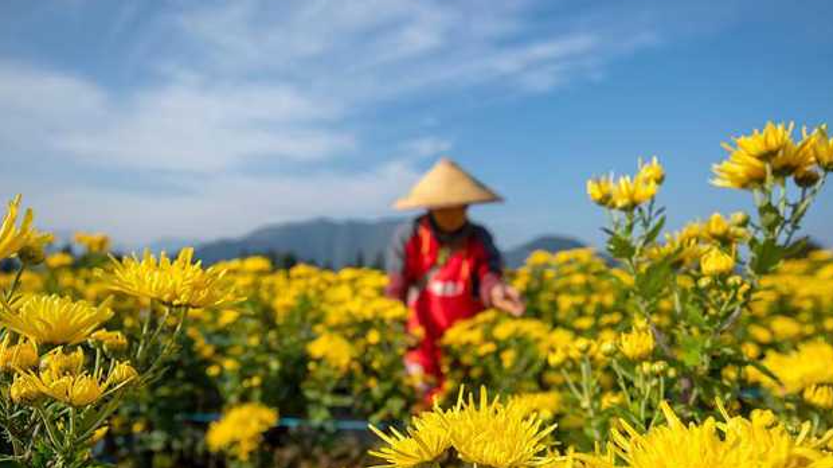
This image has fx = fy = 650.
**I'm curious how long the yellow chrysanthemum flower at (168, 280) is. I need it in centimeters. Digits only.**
7.5

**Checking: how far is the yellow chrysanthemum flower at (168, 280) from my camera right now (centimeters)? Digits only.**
36.2

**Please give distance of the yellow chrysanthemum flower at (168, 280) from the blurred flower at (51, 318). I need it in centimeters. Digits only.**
6.0

